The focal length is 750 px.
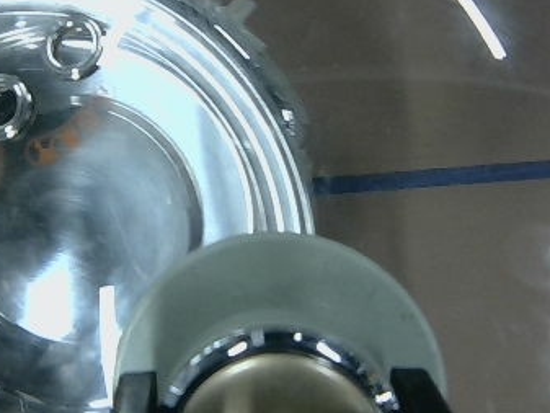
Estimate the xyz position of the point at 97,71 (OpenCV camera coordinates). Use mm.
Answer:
(-62, -47, 255)

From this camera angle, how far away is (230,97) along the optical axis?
269 mm

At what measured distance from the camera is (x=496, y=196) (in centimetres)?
42.8

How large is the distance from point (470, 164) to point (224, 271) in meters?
0.29

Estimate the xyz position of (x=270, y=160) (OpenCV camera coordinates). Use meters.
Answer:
(-0.002, -0.017, 0.283)

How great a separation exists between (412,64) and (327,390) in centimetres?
30.3

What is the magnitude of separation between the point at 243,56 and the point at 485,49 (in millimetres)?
202

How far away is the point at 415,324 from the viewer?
6.52 inches

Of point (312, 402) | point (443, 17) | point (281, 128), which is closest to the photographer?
point (312, 402)

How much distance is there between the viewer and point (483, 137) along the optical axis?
1.388 feet

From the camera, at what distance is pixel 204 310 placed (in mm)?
162

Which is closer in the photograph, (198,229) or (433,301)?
(198,229)

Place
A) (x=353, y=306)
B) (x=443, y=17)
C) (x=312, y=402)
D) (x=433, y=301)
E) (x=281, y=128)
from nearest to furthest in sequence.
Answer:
(x=312, y=402)
(x=353, y=306)
(x=281, y=128)
(x=443, y=17)
(x=433, y=301)

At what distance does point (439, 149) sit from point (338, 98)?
0.06m

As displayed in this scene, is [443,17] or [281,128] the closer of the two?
[281,128]

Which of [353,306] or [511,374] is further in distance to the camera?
[511,374]

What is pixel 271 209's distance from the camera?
29.1 centimetres

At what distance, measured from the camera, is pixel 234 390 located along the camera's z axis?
0.14 m

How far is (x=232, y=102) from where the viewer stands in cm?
27.0

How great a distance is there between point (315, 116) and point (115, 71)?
0.597 ft

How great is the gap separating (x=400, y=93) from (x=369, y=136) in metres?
0.03

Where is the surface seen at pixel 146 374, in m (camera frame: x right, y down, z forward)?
(-0.026, 0.033, 0.153)

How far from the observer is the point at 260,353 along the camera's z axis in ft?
0.47
